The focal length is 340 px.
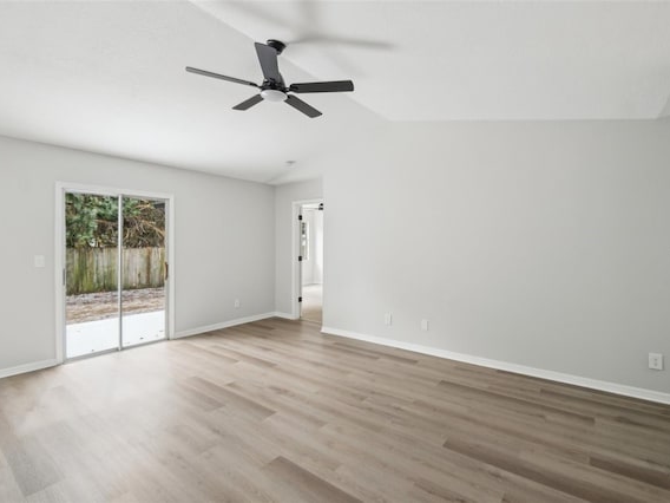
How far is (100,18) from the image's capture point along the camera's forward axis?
2138mm

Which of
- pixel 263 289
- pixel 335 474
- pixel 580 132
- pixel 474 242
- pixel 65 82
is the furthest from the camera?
pixel 263 289

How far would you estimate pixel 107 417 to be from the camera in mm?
2716

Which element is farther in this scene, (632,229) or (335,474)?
(632,229)

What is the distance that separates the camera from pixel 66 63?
2.51m

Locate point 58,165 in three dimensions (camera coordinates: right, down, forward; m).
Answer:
(-3.16, -0.98, 3.88)

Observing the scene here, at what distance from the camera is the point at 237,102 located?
3453mm

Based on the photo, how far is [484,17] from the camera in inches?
72.4

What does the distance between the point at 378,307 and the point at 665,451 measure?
3009 millimetres

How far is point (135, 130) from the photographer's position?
3.70 metres

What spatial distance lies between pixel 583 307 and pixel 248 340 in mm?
4072

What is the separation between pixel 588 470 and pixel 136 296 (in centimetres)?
510

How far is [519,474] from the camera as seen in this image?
2037 millimetres

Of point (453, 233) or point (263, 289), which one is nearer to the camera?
point (453, 233)

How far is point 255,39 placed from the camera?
8.11 feet

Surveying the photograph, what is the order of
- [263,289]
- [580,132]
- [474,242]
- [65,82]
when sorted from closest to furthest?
[65,82] < [580,132] < [474,242] < [263,289]

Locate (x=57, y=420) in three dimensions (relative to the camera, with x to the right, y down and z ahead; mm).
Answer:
(-2179, 1328, 2664)

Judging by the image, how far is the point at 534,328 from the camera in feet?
11.7

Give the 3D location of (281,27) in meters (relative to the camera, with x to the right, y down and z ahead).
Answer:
(-0.36, -1.48, 2.24)

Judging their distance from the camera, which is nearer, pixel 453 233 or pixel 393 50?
pixel 393 50

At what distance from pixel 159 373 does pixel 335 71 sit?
138 inches

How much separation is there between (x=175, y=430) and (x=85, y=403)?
1078mm

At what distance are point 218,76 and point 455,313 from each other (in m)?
3.45
